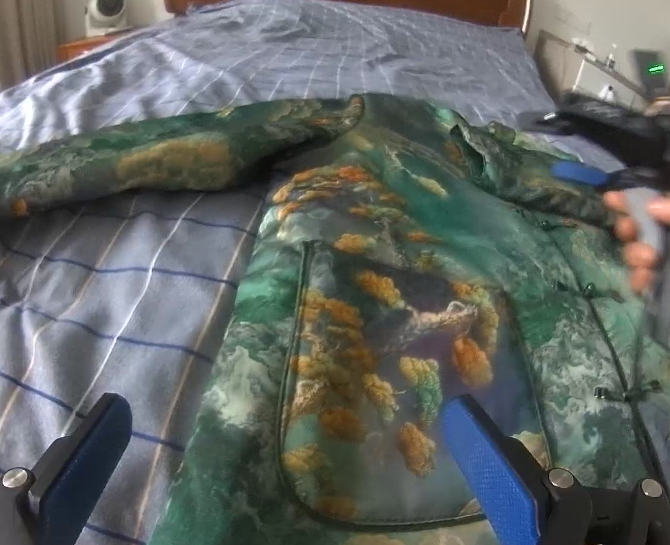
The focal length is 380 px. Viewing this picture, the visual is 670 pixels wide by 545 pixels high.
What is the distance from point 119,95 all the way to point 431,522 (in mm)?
638

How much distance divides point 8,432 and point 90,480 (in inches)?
5.15

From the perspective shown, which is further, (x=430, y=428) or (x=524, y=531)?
(x=430, y=428)

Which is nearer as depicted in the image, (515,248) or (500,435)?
(500,435)

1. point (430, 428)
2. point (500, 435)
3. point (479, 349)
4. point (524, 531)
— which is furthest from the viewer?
point (479, 349)

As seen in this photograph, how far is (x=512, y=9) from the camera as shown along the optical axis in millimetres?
1462

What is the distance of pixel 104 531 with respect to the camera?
0.376ft

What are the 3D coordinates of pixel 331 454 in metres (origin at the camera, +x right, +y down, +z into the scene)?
(0.000, 0.074, 0.141)

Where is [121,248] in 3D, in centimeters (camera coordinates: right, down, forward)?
(-15.1, -1.8, 23.7)

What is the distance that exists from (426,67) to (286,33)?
1.462 feet

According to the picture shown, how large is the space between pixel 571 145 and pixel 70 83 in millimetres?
1016

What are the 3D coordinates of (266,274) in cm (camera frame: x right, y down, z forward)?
(-3.7, 0.1, 20.2)

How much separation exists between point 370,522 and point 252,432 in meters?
0.061

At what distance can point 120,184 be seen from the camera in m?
0.247

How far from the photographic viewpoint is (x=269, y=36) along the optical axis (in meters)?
0.939

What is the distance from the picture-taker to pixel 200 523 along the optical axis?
0.343ft

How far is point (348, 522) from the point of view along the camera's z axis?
0.411 feet

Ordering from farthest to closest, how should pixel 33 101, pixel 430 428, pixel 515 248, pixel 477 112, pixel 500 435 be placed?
pixel 477 112 → pixel 33 101 → pixel 515 248 → pixel 430 428 → pixel 500 435

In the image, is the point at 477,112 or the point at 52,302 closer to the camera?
the point at 52,302

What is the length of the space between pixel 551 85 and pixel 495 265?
2.000 metres

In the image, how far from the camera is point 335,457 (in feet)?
0.463

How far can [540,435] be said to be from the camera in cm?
16.4

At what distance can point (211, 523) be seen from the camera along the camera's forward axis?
10.6 centimetres
